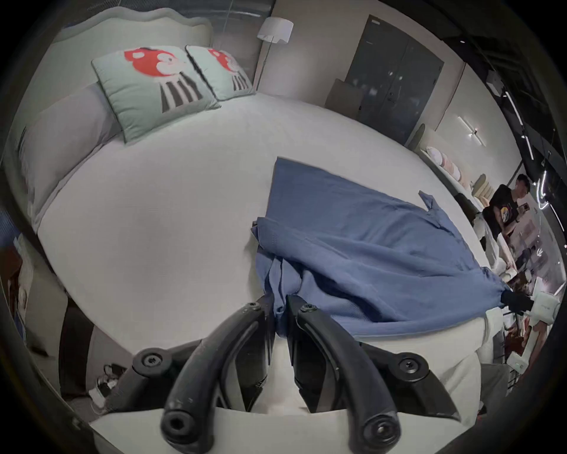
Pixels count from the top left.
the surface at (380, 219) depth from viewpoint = 26 cm
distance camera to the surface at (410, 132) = 211 cm
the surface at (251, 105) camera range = 63 cm
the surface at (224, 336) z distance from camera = 6 cm
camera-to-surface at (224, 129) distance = 38 cm
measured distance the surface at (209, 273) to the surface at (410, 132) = 350 cm
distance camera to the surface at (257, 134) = 39 cm
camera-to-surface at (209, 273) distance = 16 cm
